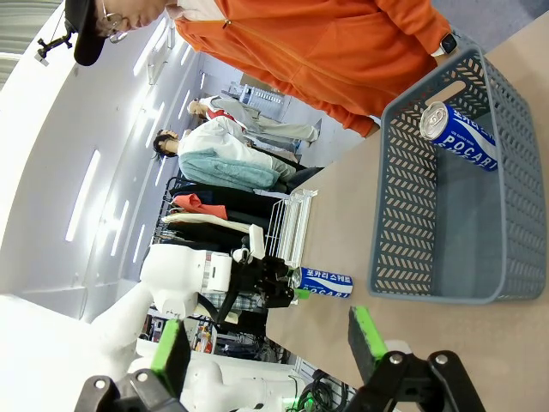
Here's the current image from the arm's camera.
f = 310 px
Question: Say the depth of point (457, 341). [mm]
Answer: 423 mm

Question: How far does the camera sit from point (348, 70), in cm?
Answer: 61 cm

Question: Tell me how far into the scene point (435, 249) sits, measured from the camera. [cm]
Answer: 52 cm

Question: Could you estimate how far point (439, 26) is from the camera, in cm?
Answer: 47 cm

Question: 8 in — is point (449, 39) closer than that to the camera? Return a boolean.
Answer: false

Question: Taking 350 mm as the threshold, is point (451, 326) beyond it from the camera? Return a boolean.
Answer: true

